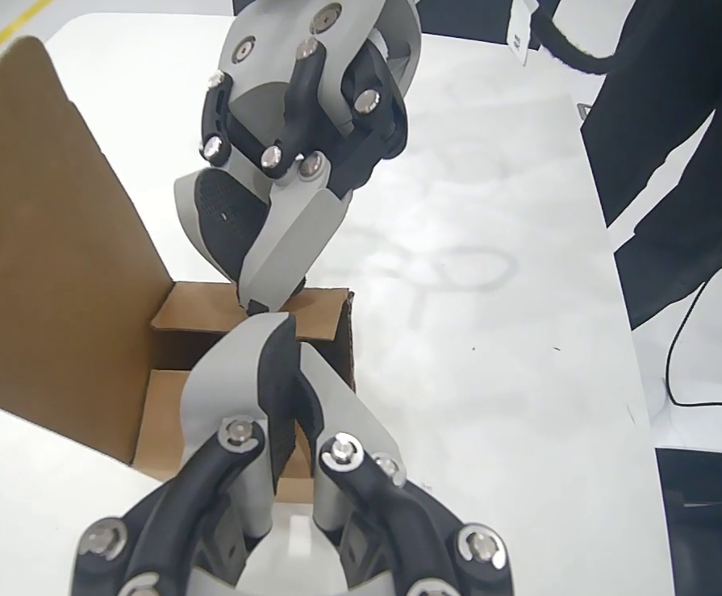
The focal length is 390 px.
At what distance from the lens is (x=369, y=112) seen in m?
0.13

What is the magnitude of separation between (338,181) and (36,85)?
3.40 inches

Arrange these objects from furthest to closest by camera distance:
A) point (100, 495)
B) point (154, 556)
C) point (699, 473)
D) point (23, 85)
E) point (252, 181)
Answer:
point (699, 473)
point (100, 495)
point (252, 181)
point (23, 85)
point (154, 556)

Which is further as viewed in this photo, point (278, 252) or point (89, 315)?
point (278, 252)

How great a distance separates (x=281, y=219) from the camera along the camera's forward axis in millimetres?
129

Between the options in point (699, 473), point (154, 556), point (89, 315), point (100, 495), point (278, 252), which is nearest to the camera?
point (154, 556)

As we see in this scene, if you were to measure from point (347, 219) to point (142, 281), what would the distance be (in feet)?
0.66

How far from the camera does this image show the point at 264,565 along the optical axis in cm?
16.7

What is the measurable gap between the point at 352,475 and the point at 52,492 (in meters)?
0.20

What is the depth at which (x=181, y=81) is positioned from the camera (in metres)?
0.39

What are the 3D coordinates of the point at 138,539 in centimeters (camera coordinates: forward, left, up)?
(5.9, 4.0, -4.4)

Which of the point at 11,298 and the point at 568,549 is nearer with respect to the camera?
the point at 11,298

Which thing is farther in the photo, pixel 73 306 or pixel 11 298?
pixel 73 306

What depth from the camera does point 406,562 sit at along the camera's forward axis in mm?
62

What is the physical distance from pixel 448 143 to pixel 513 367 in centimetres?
21.9

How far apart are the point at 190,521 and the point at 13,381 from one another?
0.182 ft

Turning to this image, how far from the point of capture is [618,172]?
0.81 metres

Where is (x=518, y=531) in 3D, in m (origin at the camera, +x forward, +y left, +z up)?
(0.198, -0.082, -0.120)

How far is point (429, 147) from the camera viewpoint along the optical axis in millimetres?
373

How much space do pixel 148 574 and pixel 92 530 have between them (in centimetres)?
2.0

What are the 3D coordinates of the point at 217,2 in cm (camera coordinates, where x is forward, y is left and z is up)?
(202.3, 73.5, 153.4)

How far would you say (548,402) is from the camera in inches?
9.62

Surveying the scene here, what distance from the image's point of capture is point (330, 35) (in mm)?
134
